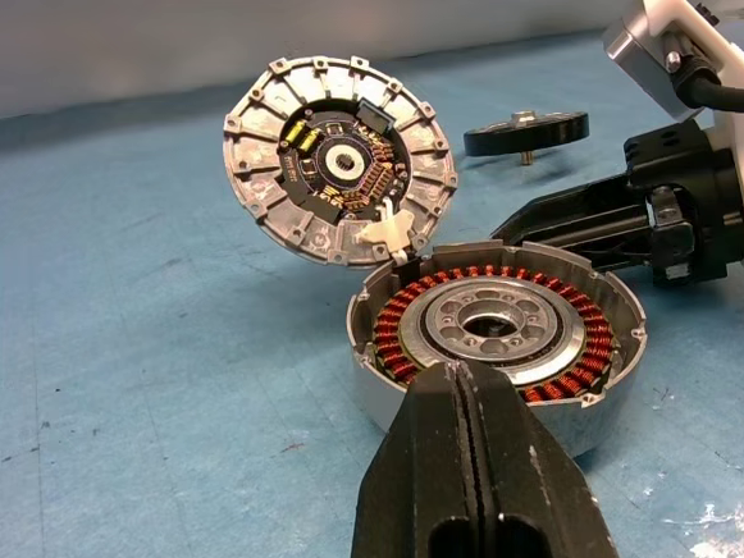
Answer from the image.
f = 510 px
Ignore everything else; how wide is the lid seen at (x=339, y=159) (meters)? Number only.
0.088
What's the depth of the lid seen at (x=339, y=159) in this frame (meters)? Number only.
0.201
